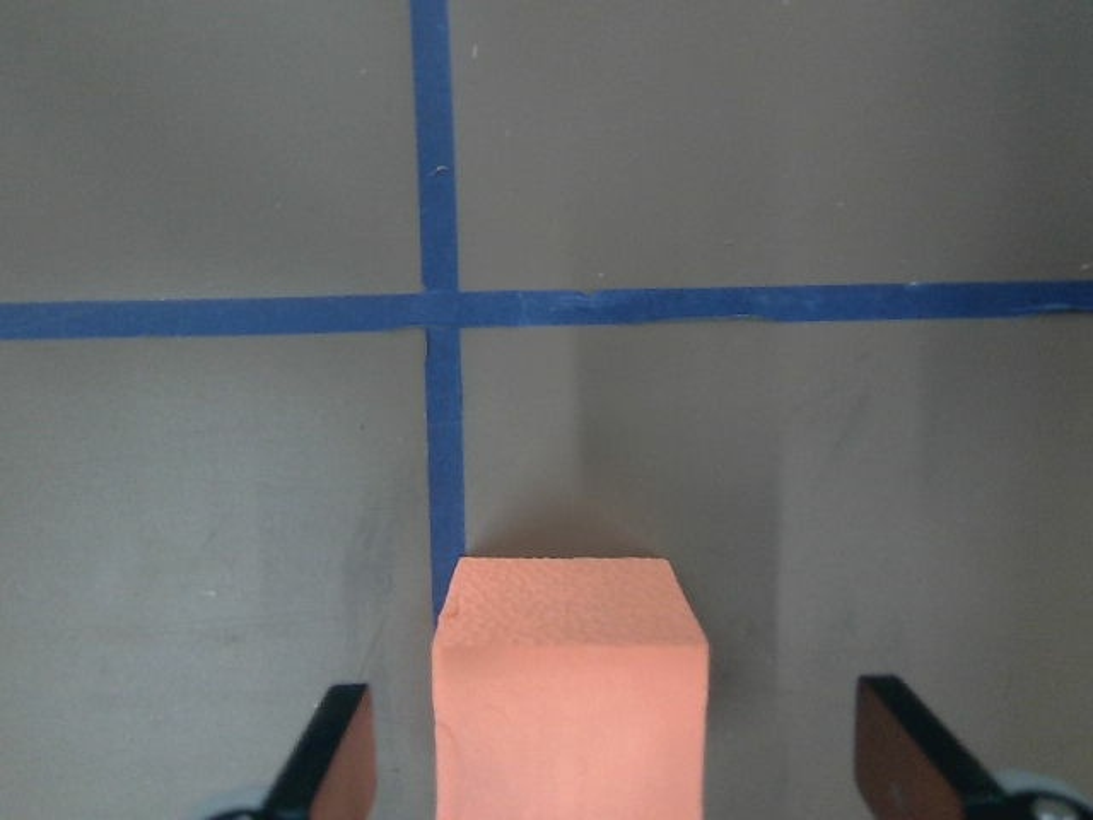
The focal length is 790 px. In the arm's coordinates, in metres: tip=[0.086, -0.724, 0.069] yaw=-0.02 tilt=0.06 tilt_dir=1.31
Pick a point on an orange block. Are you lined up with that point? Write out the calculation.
Orange block: at (571, 661)
Where the gripper would land: (605, 678)
Error right in the picture ≈ -0.007 m
Error up in the picture ≈ 0.004 m
Picture right, in the arm's axes = (cos(yaw), sin(yaw)) = (cos(-0.02), sin(-0.02)) = (1.000, -0.020)
Picture up, in the arm's axes = (-sin(yaw), cos(yaw)) = (0.020, 1.000)
Move = error right × picture right + error up × picture up = -0.007 × (1.000, -0.020) + 0.004 × (0.020, 1.000) = (-0.007, 0.004) m
Target = tip + move = (0.086, -0.724) + (-0.007, 0.004) = (0.079, -0.720) m
Distance to move = √((-0.007)² + 0.004²) = 0.008 m
Lined up (within 0.02 m)? 0.008 < 0.02, so yes
